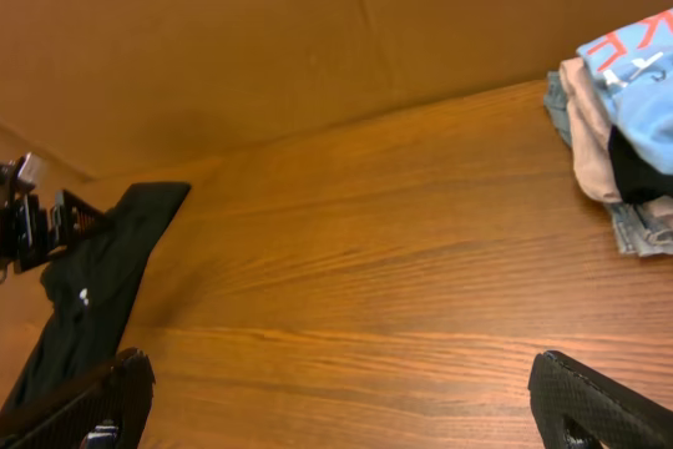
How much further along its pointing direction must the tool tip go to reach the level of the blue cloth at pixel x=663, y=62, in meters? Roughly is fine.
0.32 meters

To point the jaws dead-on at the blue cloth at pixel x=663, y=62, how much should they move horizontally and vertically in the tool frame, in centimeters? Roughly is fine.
Right: 29 centimeters, up: 5 centimeters

